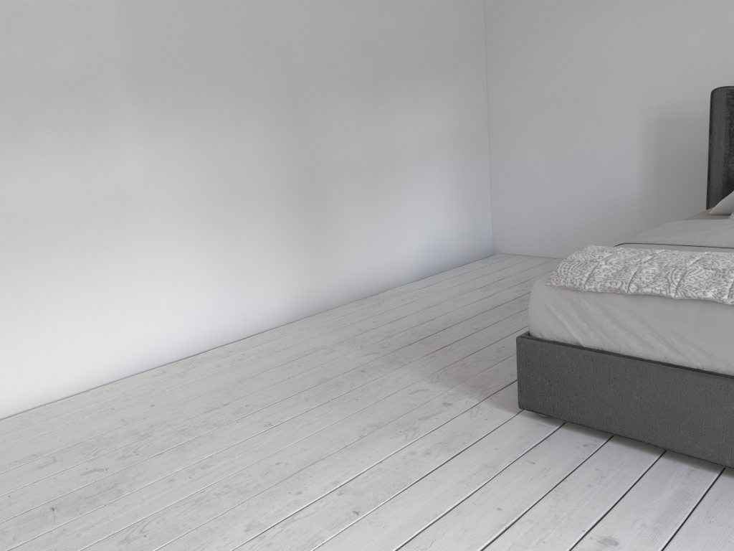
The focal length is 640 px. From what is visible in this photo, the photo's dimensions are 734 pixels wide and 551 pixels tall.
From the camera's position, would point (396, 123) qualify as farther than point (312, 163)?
Yes

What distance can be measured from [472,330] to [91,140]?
211 cm

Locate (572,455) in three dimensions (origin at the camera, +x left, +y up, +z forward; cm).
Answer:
(-67, -60, 208)

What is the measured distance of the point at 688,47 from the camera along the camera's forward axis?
4.00 meters

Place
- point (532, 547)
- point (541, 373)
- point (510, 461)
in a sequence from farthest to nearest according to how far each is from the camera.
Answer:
point (541, 373), point (510, 461), point (532, 547)

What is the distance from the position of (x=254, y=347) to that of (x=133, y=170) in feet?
3.58

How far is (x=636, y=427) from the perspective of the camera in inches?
80.5

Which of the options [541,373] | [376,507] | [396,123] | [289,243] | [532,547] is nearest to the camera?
[532,547]

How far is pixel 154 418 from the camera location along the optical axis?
262 cm

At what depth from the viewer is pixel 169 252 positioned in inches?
129

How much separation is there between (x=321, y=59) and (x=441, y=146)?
127cm

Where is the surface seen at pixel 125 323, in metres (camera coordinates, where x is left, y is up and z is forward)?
(1.20, -0.25, 3.15)

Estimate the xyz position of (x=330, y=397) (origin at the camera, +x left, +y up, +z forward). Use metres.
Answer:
(0.15, -0.53, 2.68)

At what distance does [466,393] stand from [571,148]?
2740 mm

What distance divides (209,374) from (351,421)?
36.8 inches

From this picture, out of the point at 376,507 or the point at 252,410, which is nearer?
the point at 376,507

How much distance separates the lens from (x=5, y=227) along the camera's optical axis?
2728 millimetres

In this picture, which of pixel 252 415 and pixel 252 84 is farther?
pixel 252 84

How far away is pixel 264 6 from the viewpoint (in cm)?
354

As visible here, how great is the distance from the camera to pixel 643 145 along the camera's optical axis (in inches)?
170

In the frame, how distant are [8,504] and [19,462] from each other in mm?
308

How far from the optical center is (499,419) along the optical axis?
237 cm

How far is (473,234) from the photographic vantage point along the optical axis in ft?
16.9
